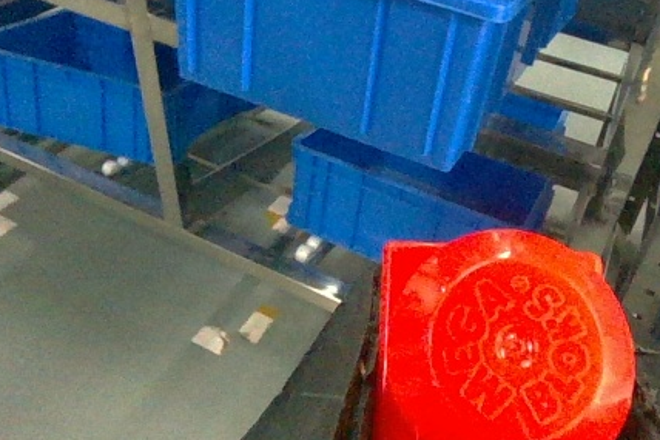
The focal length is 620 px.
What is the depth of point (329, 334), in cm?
7.4
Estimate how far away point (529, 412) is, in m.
0.072
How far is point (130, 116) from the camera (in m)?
1.179
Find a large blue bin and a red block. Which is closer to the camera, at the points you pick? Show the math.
Large blue bin: at (363, 196), depth ≈ 104.6 cm
Red block: at (506, 351), depth ≈ 7.5 cm
Compare the depths: 7.5 < 104.6
Answer: red block
